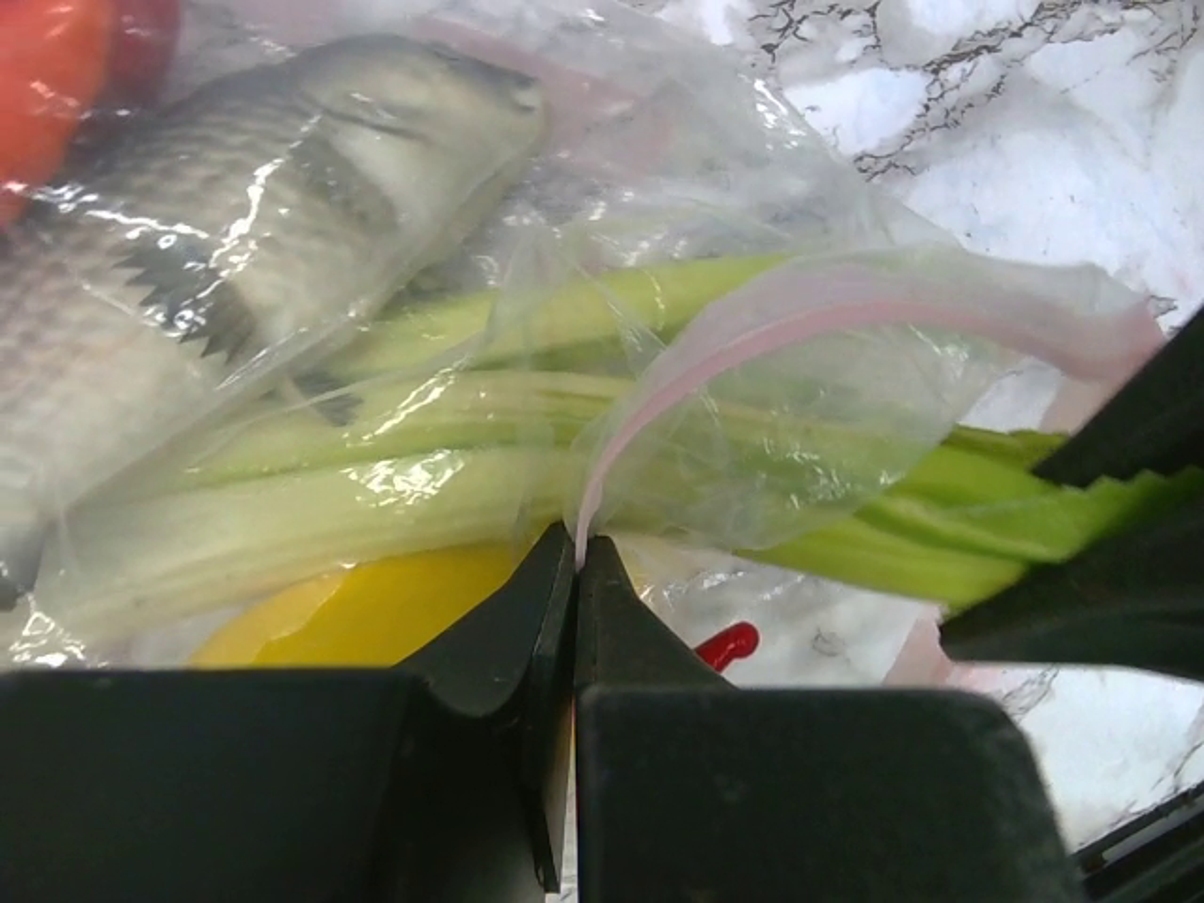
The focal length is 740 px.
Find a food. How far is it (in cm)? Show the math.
Location: (253, 221)
Edges: (124, 142), (295, 362)
Size in the image = sqrt((295 - 124)**2 + (362 - 142)**2) = 279 px
Physical size ~ 7.0 cm
Depth = focal length * physical size / size in the image = 740 * 7.0 / 279 = 18.6 cm
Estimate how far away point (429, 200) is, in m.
0.192
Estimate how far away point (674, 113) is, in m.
0.212
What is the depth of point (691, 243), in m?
0.213
